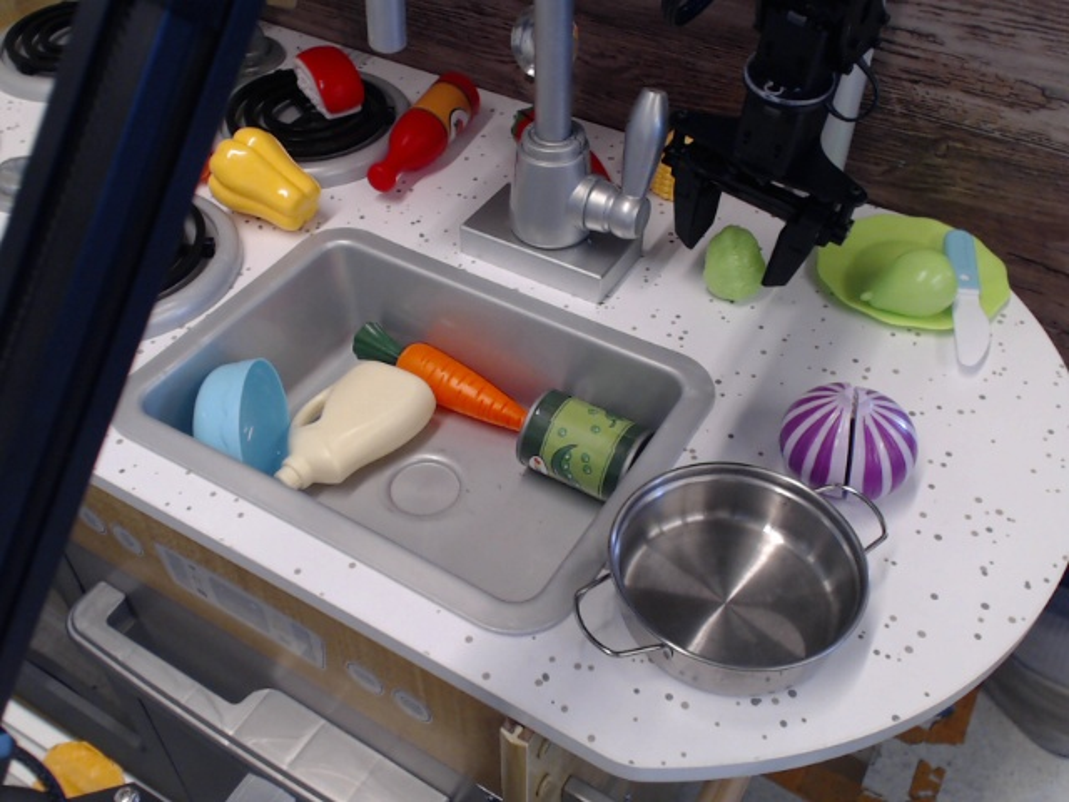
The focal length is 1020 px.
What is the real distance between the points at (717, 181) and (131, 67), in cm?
38.5
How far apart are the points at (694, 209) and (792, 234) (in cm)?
5.4
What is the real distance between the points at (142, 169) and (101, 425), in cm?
4.8
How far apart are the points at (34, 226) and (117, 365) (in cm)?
2.8
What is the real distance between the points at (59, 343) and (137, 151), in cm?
3.5
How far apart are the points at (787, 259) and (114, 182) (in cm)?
39.1
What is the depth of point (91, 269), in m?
0.17
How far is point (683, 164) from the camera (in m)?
0.50
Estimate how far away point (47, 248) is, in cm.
16.8
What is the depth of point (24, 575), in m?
0.19
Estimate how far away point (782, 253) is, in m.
0.50
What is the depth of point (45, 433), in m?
0.18
